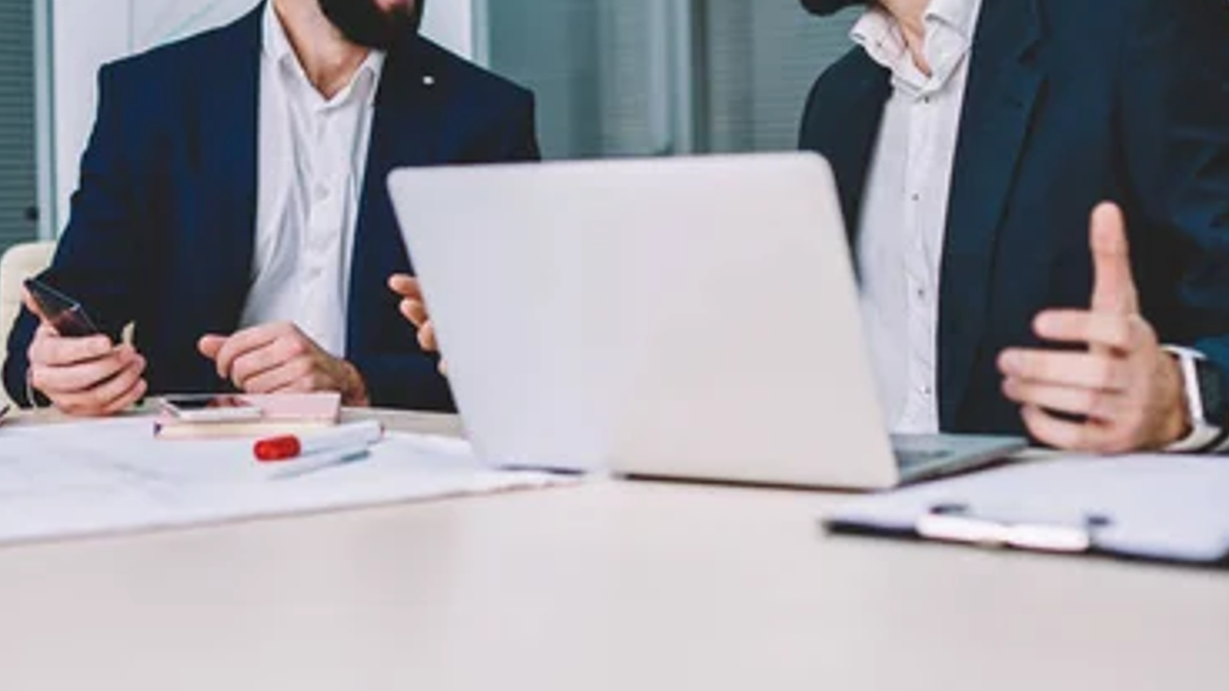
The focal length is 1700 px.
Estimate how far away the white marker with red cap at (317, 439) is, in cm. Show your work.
Edge pixels: (253, 451), (382, 432)
True size parallel to the image plane ≈ 10.7 cm
Apparent size = √((382 - 253)² + (451 - 432)²) = 130 px
Distance from the camera = focal length × true size / apparent size = 1700 × 10.7 / 130 = 139.9 cm
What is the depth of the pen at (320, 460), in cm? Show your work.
Edge pixels: (269, 476), (372, 447)
True size parallel to the image plane ≈ 8.3 cm
Apparent size = √((372 - 269)² + (476 - 447)²) = 107 px
Distance from the camera = focal length × true size / apparent size = 1700 × 8.3 / 107 = 131.9 cm
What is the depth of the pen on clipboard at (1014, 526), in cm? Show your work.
Edge pixels: (913, 522), (1092, 536)
True size parallel to the image plane ≈ 9.5 cm
Apparent size = √((1092 - 913)² + (536 - 522)²) = 180 px
Distance from the camera = focal length × true size / apparent size = 1700 × 9.5 / 180 = 89.7 cm
